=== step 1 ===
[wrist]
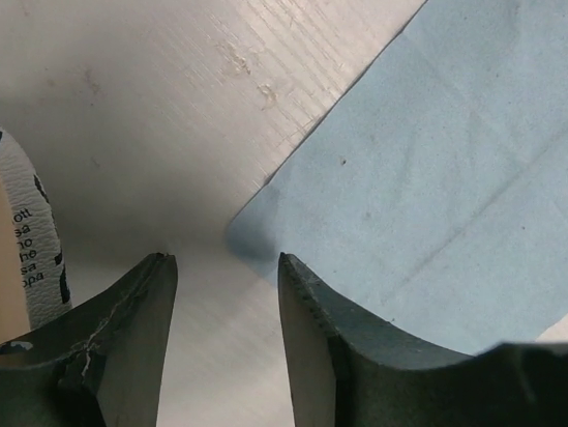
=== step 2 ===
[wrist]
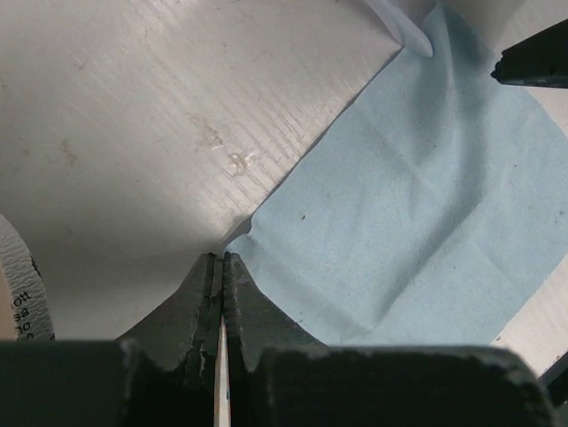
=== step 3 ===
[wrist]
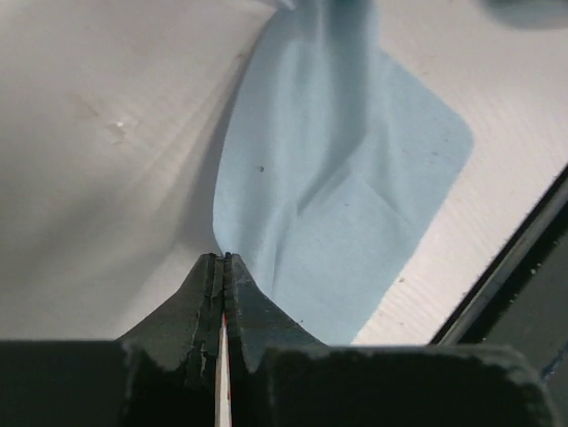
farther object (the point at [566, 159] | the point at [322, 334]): The point at [566, 159].
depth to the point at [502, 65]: 0.23 m.
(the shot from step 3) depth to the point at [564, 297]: 0.29 m.
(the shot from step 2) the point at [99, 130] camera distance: 0.13 m.
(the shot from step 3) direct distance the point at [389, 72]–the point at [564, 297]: 0.19 m.
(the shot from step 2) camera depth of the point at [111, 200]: 0.13 m.
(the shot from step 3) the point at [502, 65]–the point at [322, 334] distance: 0.15 m.
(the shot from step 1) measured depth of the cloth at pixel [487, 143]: 0.16 m.
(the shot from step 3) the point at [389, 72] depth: 0.20 m.
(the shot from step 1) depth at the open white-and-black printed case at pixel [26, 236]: 0.09 m.
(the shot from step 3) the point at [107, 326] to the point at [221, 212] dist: 0.06 m.
